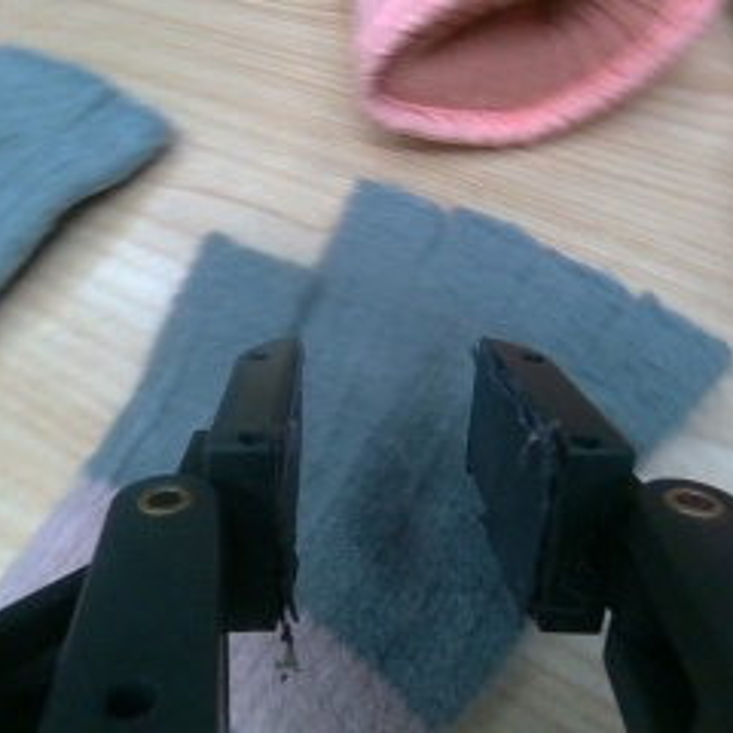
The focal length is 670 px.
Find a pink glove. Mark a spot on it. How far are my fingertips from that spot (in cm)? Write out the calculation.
Where the fingertips would meet: pixel (374, 416), depth ≈ 11.2 cm
Pink glove: pixel (487, 71), depth ≈ 16.8 cm
Ahead = object depth − fingertip depth = 16.8 − 11.2 = 5.6 cm
Right of the fingertips ≈ 3.3 cm
Down from the fingertips ≈ -8.4 cm
Total distance = √(ahead² + right² + down²) = √(5.6² + 3.3² + (-8.4)²) = 10.6 cm
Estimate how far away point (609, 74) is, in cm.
17.0
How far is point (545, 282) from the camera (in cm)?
15.2
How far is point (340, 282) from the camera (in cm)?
16.0
